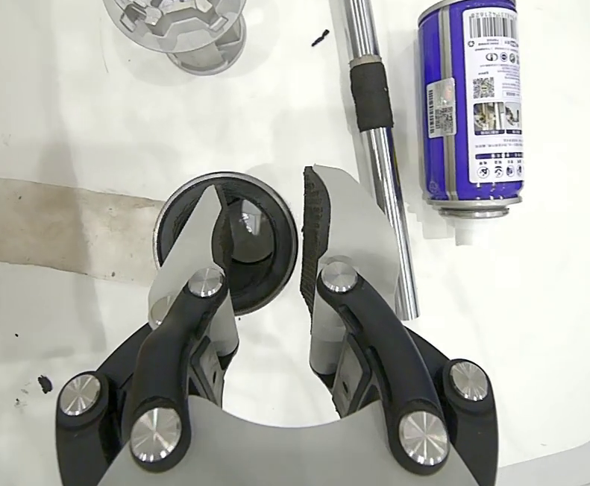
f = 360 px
Question: Give me the depth of the point at x=95, y=36. Tell me briefly.
Answer: Around 0.180 m.

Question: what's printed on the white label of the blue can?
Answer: It has a barcode, a QR code, small pictures and lines of small text.

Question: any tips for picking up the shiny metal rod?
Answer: Grip it across its width with steady pressure, since the smooth metal could slip or roll.

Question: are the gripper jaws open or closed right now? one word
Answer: Open

Question: Give me the range from the camera to the point at x=415, y=110. Tell me briefly.
Answer: Looks like 0.185 m.

Question: Camera distance of the point at x=279, y=154? Tell me briefly.
Answer: That's 0.190 m.

Question: Which lies at the greater depth: the point at x=587, y=287 or the blue spray can @ x=476, y=98? Tell me briefly.
Answer: That's the point at x=587, y=287.

